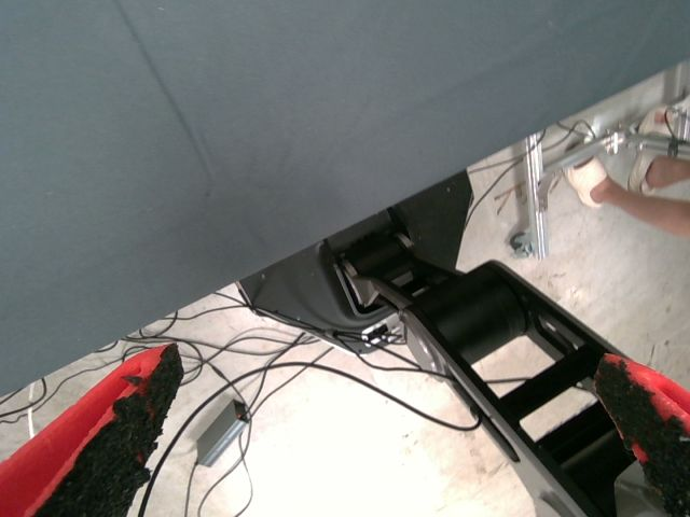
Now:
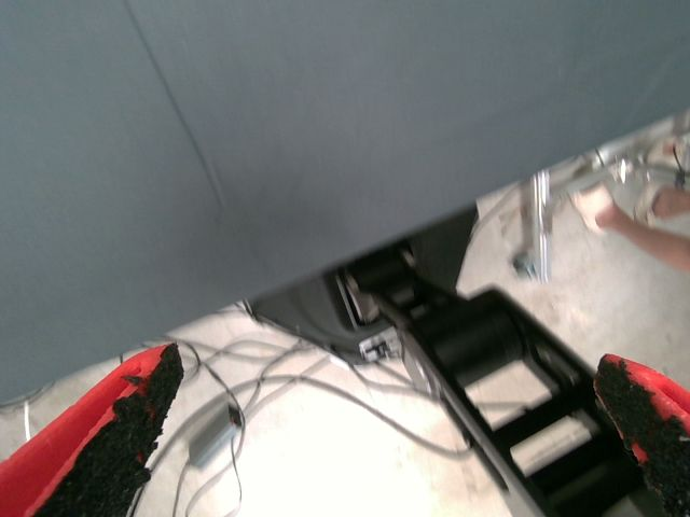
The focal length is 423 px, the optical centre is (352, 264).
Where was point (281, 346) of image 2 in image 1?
[284, 340]
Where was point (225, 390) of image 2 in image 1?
[230, 387]
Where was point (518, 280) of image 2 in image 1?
[516, 259]
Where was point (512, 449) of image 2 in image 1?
[521, 421]
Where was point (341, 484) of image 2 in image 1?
[351, 473]
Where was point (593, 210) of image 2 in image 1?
[587, 185]
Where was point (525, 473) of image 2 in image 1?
[535, 439]
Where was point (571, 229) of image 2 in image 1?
[567, 206]
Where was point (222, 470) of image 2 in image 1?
[232, 467]
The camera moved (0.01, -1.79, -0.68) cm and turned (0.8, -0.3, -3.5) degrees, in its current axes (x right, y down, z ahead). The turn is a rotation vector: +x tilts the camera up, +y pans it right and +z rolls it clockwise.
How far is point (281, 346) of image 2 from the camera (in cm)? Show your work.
Match in image 1: (284, 340)
Lens distortion: small
With the camera's turn undone = (284, 340) rotated by (-0.8, 0.3, 3.5) degrees = (281, 342)
Disparity in y = 342 − 346 = -4 px, too small to triangulate
Estimated depth ≈ 129.4 cm
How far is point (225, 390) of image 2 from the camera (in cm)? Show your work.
Match in image 1: (230, 387)
Lens distortion: small
With the camera's turn undone = (230, 387) rotated by (-0.8, 0.3, 3.5) degrees = (224, 386)
Disparity in y = 386 − 390 = -4 px, too small to triangulate
Estimated depth ≈ 129.0 cm
